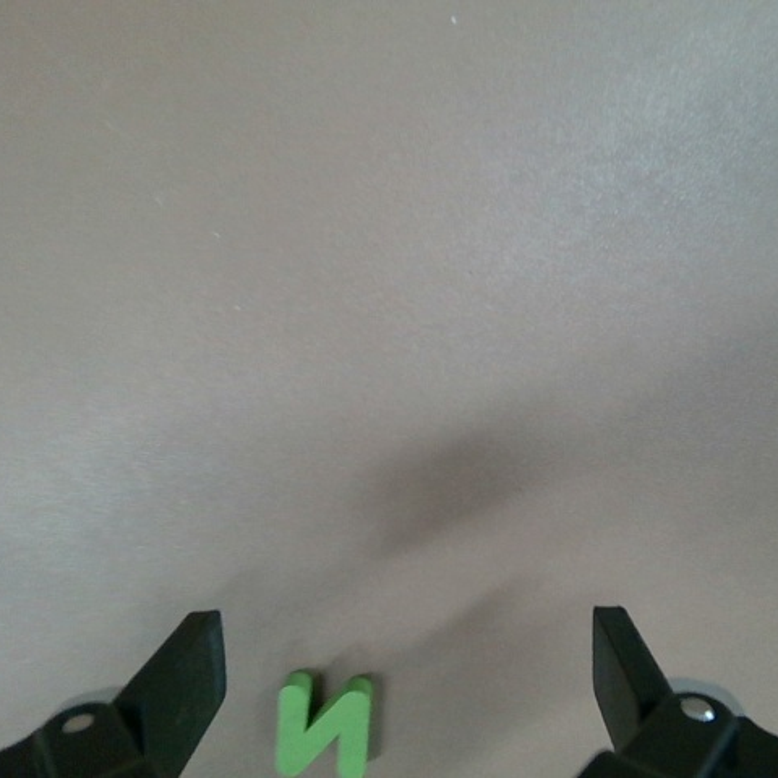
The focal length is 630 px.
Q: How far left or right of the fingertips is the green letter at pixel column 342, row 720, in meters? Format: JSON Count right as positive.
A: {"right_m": -0.024}
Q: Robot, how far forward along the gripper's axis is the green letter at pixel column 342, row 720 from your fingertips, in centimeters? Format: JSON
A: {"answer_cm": 3.4}
